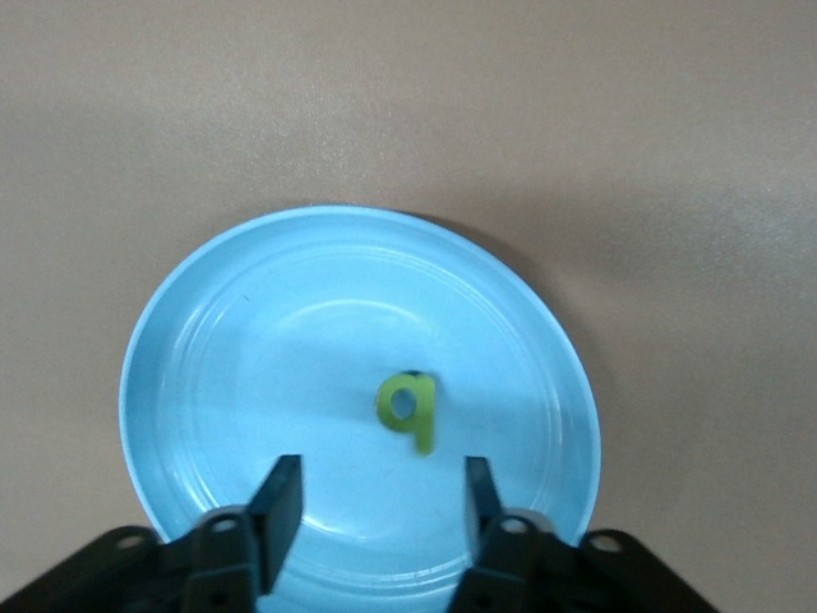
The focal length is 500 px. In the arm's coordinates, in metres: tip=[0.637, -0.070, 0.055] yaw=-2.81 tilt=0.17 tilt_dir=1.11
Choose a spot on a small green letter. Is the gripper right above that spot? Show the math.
Small green letter: pixel (415, 420)
Spot straight below the gripper: (402, 433)
Offset right in the image ≈ 0.006 m
Offset up in the image ≈ 0.006 m
Image right, in the arm's axes = (cos(yaw), sin(yaw)) = (cos(-2.81), sin(-2.81)) = (-0.946, -0.326)
Image up, in the arm's axes = (-sin(yaw), cos(yaw)) = (0.326, -0.946)
Move = offset right · image right + offset up · image up = 0.006 · (-0.946, -0.326) + 0.006 · (0.326, -0.946) = (-0.004, -0.008) m
Goal = tip + move = (0.637, -0.070) + (-0.004, -0.008) = (0.633, -0.078) m
Distance to move = √((-0.004)² + (-0.008)²) = 0.009 m
Lined up (within 0.02 m)? 0.009 < 0.02, so yes
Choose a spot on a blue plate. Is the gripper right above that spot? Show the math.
Blue plate: pixel (264, 348)
Spot straight below the gripper: (402, 433)
Offset right in the image ≈ -0.059 m
Offset up in the image ≈ 0.036 m
Image right, in the arm's axes = (cos(yaw), sin(yaw)) = (cos(-2.81), sin(-2.81)) = (-0.946, -0.326)
Image up, in the arm's axes = (-sin(yaw), cos(yaw)) = (0.326, -0.946)
Move = offset right · image right + offset up · image up = -0.059 · (-0.946, -0.326) + 0.036 · (0.326, -0.946) = (0.068, -0.015) m
Goal = tip + move = (0.637, -0.070) + (0.068, -0.015) = (0.705, -0.085) m
Distance to move = √(0.068² + (-0.015)²) = 0.070 m
Lined up (within 0.02 m)? 0.070 ≥ 0.02, so no
